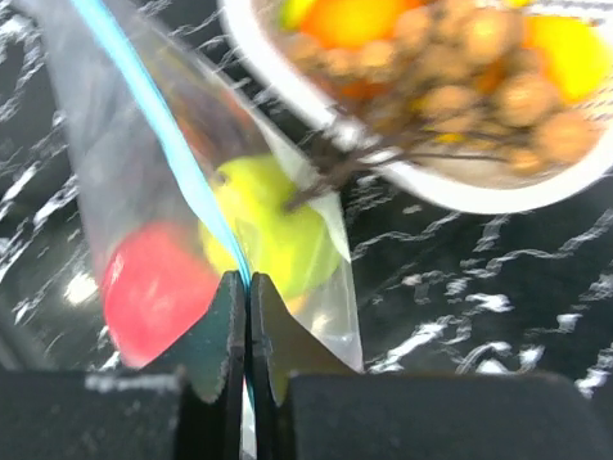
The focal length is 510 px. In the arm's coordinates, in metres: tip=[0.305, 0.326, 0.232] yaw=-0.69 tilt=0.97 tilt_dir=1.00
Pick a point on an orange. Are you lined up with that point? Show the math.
Orange: at (356, 13)
Spot straight below the gripper: (306, 269)
Gap right in the picture ≈ 0.038 m
Gap up in the picture ≈ 0.146 m
Picture right, in the arm's axes = (cos(yaw), sin(yaw)) = (cos(-0.69), sin(-0.69)) = (0.771, -0.637)
Picture up, in the arm's axes = (-sin(yaw), cos(yaw)) = (0.637, 0.771)
Move = gap right × picture right + gap up × picture up = 0.038 × (0.771, -0.637) + 0.146 × (0.637, 0.771) = (0.122, 0.088) m
Target = tip + move = (0.305, 0.326) + (0.122, 0.088) = (0.427, 0.414) m
Distance to move = √(0.122² + 0.088²) = 0.150 m
Lined up (within 0.02 m)? 0.150 ≥ 0.02, so no
